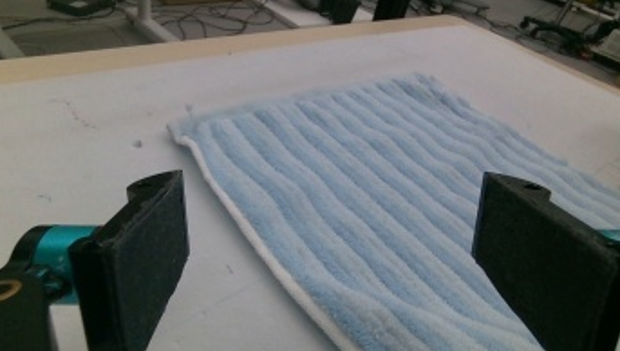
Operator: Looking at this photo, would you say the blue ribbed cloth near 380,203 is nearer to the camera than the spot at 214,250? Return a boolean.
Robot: False
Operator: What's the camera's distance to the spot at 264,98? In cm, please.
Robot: About 29.7cm.
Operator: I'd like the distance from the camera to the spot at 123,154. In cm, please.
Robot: About 21.8cm.
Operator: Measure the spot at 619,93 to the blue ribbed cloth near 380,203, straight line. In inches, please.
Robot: About 17.2in.
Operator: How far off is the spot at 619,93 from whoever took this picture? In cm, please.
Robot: About 49.0cm.
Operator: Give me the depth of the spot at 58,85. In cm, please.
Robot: About 25.3cm.
